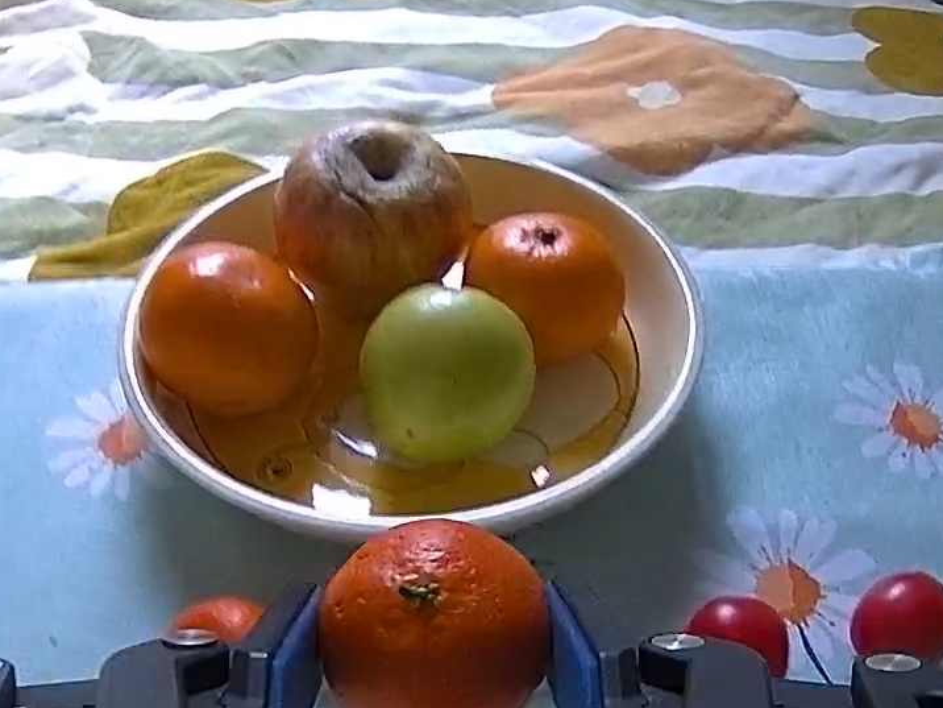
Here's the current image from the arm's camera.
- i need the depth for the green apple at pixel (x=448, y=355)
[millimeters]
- 291 millimeters
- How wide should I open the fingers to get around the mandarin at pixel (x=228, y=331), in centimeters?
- 6 centimeters
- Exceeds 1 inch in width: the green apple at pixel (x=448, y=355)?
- yes
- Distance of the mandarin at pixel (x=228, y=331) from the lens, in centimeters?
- 30 centimeters
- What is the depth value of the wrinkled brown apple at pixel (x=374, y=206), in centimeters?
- 33 centimeters
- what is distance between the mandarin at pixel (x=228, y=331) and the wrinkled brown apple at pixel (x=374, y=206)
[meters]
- 0.07 meters
